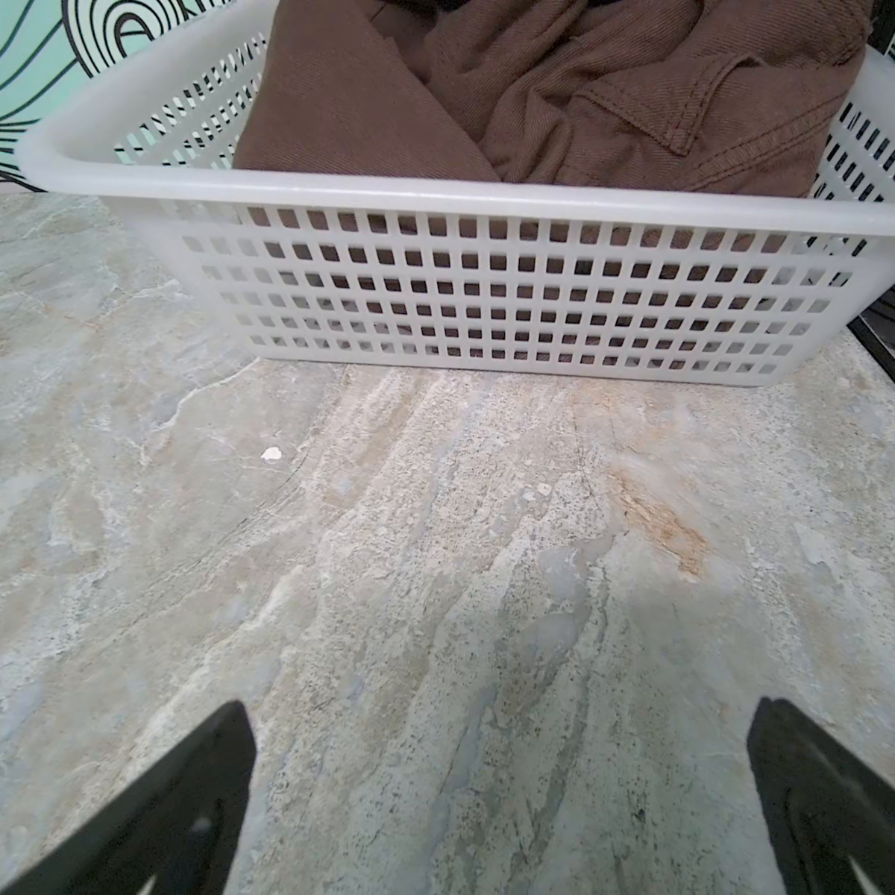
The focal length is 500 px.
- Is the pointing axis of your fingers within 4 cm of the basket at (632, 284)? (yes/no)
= No
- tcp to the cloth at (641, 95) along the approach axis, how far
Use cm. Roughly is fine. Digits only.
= 22
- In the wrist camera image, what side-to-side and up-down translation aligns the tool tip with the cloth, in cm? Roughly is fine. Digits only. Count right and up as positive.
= (+7, +12)
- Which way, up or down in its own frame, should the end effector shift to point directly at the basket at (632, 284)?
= up
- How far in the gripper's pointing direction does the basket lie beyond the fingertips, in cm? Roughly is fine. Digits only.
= 14
